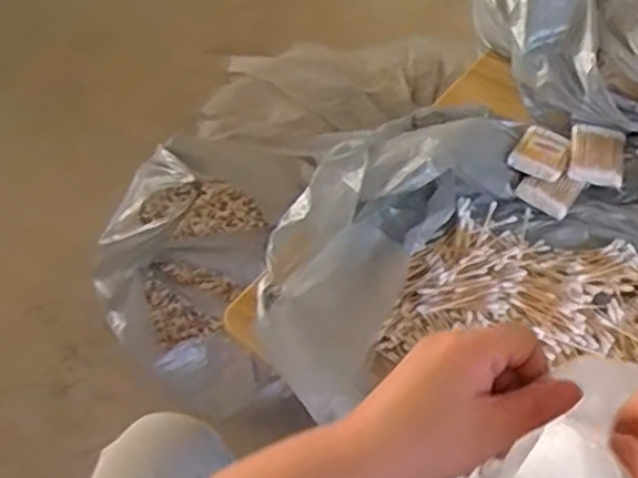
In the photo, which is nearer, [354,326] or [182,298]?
[354,326]

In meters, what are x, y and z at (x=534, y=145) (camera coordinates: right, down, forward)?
(0.237, -0.102, 0.740)

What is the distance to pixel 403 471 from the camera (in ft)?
1.117

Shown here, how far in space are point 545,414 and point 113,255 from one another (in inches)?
31.87

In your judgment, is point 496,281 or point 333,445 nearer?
point 333,445

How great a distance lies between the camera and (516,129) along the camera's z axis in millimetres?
765

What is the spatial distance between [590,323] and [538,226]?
122 millimetres

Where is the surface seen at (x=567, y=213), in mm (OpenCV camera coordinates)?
(259, -26, 704)

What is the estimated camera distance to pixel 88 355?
130.2cm

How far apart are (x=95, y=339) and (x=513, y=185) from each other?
2.838 feet

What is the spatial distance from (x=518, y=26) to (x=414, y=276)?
0.311 m

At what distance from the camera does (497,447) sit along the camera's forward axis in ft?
1.144

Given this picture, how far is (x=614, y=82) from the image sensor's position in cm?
73.1

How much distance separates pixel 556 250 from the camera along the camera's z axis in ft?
2.253

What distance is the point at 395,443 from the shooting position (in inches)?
13.59

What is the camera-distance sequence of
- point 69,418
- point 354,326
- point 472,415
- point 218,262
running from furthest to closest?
point 69,418 → point 218,262 → point 354,326 → point 472,415

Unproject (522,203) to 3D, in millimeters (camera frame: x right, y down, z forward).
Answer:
(216, -38, 723)

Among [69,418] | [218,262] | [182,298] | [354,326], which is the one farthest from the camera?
[69,418]

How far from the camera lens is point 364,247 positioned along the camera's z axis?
672mm

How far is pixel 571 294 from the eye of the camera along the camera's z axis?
647 mm

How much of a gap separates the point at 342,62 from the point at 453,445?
1.147 meters

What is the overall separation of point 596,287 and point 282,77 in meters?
0.944

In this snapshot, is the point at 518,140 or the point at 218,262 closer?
the point at 518,140
